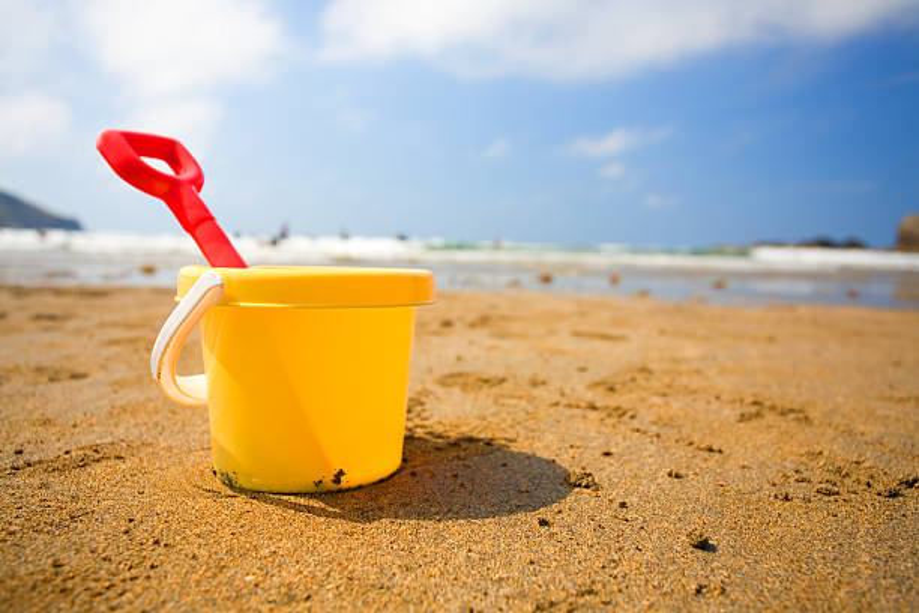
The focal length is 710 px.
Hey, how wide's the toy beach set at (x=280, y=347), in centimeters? 18.6
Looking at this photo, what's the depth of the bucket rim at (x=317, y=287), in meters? 0.464
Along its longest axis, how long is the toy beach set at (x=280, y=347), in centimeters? 30.8
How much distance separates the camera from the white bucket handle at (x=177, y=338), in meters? 0.476
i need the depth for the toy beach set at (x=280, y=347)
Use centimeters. 48.0
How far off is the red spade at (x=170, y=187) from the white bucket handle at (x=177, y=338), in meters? 0.128
